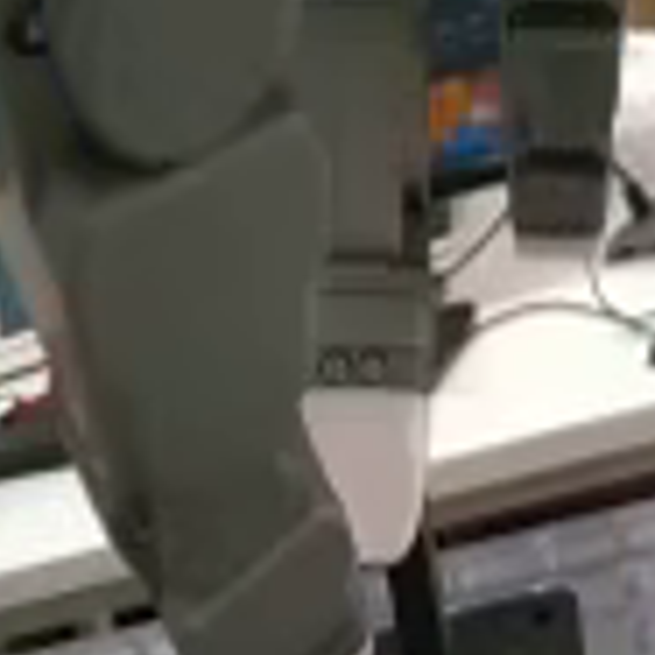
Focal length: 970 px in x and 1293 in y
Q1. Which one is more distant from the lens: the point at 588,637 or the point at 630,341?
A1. the point at 630,341

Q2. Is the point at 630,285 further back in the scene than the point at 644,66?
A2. no

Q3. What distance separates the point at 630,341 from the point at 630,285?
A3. 14.3 centimetres

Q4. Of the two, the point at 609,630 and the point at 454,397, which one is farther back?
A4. the point at 454,397

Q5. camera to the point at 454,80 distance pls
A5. 89.6 centimetres

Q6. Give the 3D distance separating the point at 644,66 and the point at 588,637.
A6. 77.0 centimetres

